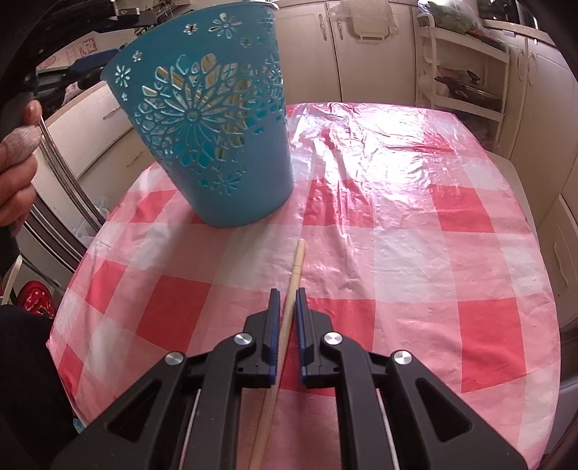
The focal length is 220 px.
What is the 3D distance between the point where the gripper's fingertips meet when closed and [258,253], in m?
0.046

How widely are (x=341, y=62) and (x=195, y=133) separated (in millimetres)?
1021

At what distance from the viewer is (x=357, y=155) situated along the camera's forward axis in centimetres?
21.2

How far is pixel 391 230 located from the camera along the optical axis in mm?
147

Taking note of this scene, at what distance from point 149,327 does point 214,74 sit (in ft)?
0.561

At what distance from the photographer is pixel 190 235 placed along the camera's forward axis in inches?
7.34

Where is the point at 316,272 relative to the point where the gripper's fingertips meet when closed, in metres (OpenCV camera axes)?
(0.017, -0.017, 0.011)

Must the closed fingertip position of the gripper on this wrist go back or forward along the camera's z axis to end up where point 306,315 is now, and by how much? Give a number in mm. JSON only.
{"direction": "back", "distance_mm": 35}

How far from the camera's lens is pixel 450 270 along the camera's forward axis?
11.7cm

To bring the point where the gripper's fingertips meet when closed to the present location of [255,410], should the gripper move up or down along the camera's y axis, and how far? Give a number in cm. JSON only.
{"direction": "down", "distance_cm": 5.3}

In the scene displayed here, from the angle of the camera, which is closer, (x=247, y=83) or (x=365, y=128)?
(x=247, y=83)

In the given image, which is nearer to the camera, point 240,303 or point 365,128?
point 240,303

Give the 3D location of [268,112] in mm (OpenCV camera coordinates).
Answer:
(-13, -82, 124)

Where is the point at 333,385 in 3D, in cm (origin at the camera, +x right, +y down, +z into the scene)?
(1.6, 5.1, 6.7)

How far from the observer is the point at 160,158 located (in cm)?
12.9

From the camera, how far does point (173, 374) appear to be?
5.6cm

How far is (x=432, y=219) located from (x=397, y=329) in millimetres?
92

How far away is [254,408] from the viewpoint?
92mm

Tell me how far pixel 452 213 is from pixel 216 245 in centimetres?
19.5

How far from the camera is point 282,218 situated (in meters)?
0.176

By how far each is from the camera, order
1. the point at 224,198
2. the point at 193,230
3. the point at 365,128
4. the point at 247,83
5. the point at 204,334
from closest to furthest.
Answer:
the point at 247,83 < the point at 204,334 < the point at 224,198 < the point at 193,230 < the point at 365,128

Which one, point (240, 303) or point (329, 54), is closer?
point (240, 303)

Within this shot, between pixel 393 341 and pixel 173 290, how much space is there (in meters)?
0.153

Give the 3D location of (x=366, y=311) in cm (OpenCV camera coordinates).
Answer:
(4.4, 4.0, 11.6)

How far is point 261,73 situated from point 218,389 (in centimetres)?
14.9

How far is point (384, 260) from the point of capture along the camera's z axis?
0.440ft

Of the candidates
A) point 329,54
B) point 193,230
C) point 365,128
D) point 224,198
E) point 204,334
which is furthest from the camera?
point 329,54
